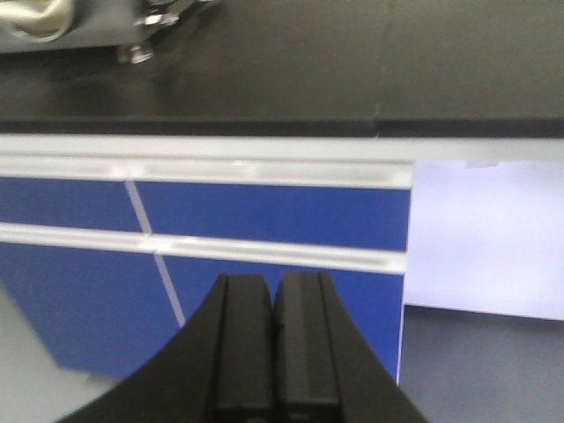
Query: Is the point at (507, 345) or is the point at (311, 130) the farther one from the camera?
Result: The point at (507, 345)
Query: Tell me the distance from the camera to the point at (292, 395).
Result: ~7.4 cm
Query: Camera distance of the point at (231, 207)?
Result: ~63.8 cm
